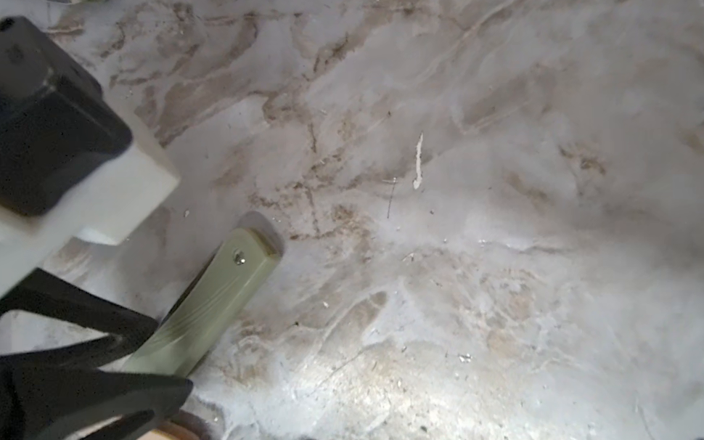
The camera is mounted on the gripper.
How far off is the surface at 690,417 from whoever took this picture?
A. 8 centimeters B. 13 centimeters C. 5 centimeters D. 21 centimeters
B.
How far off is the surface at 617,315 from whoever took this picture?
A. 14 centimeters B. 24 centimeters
A.
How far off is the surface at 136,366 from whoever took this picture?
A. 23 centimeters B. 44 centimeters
A.
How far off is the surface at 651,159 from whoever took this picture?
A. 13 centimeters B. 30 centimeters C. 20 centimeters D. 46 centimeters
A.
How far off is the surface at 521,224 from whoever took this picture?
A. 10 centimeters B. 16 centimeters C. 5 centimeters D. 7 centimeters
B.
